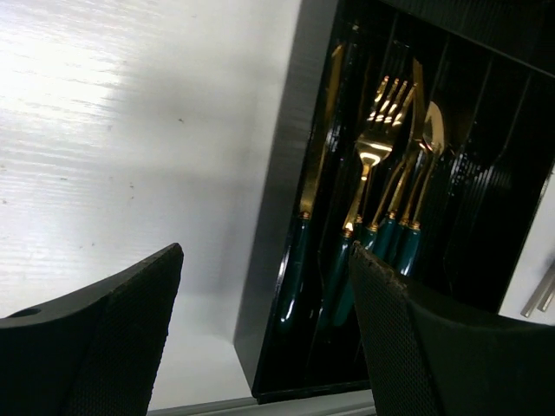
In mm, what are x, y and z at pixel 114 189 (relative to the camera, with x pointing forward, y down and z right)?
(198, -13, -96)

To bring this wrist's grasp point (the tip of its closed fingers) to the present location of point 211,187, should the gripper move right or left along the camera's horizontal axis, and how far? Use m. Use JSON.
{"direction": "left", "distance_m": 0.036}

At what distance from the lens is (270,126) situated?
0.222 metres

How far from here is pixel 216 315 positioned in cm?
24.6

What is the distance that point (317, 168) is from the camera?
0.747 feet

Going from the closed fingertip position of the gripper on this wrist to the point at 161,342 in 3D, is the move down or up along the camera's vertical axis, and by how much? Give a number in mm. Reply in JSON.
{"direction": "down", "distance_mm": 32}

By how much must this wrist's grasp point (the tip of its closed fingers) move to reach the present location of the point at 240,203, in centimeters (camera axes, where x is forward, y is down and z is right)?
(8.0, -2.2, -1.9)

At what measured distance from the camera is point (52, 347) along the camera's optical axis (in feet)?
0.211

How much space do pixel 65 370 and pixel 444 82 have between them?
27.5 cm

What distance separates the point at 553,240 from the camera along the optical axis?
1.234 ft

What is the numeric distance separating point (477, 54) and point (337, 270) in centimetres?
17.3

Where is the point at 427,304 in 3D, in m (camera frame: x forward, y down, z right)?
(0.081, 0.022, 0.036)

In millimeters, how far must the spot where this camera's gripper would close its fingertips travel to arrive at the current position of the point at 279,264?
49

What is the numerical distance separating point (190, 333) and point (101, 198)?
0.112m

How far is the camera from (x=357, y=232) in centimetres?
24.8

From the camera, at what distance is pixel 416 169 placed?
0.798 ft

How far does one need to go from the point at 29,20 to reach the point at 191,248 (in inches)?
5.77

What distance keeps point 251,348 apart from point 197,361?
5.5cm

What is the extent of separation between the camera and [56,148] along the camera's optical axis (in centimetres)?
18.2

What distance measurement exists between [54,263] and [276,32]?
0.628 ft

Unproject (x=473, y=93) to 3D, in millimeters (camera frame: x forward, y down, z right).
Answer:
(233, -82, 135)

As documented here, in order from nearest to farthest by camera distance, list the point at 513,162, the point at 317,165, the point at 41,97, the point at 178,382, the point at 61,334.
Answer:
the point at 61,334
the point at 41,97
the point at 317,165
the point at 178,382
the point at 513,162

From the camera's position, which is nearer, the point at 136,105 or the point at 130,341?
the point at 130,341

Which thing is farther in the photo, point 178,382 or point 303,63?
point 178,382

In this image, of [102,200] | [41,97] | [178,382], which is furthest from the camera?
[178,382]

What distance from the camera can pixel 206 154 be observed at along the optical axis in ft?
0.696

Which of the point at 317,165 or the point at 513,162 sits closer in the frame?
the point at 317,165
